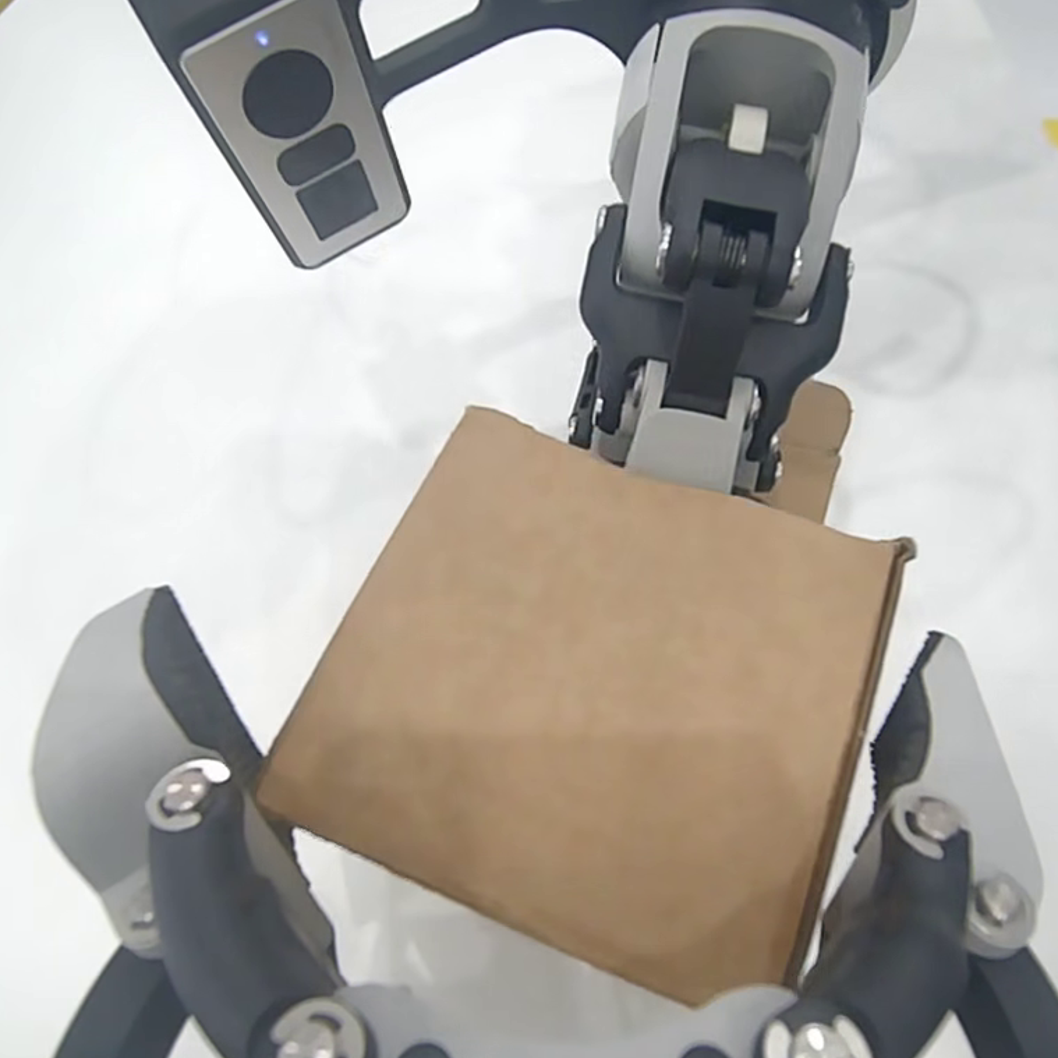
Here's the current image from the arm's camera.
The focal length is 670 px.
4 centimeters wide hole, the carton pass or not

No.

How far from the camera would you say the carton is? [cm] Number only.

9.9

